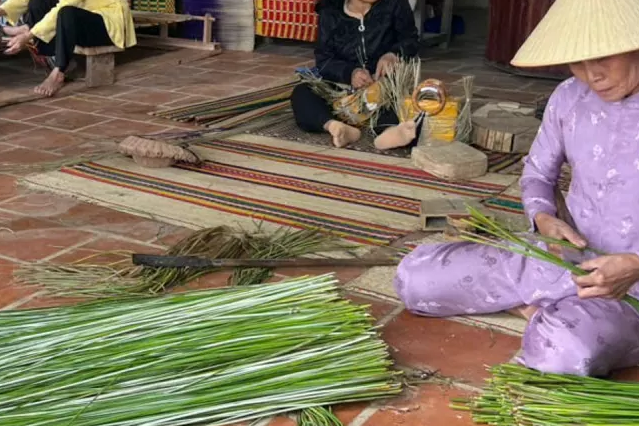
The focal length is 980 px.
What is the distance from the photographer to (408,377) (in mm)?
2278

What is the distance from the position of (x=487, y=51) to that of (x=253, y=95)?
1.95 meters

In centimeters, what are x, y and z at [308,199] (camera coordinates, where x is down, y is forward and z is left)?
(-5, 364, 4)

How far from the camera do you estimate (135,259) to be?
272 cm

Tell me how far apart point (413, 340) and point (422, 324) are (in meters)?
0.10

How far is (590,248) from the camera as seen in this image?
7.55 ft

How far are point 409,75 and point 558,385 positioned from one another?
2574 millimetres

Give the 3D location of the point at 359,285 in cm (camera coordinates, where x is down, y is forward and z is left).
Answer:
(21, 283, -11)

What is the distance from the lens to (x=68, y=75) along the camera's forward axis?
5900 millimetres

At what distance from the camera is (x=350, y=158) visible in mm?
4275

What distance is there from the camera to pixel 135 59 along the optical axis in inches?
262

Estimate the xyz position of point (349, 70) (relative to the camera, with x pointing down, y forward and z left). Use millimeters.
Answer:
(-683, 4696, -142)

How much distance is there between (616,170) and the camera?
2.30 metres

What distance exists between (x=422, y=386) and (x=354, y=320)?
0.21 m

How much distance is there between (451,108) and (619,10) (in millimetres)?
2167

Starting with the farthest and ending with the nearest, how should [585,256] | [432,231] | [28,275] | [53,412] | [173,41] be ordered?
1. [173,41]
2. [432,231]
3. [28,275]
4. [585,256]
5. [53,412]

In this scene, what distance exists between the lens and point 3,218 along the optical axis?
3358mm

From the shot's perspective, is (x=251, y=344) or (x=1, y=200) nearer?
(x=251, y=344)

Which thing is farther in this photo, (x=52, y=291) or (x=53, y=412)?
(x=52, y=291)

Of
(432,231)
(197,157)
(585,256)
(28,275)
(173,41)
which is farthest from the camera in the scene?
(173,41)

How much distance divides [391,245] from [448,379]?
0.94 m

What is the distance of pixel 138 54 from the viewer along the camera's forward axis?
6.84 m

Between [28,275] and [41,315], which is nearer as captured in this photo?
[41,315]
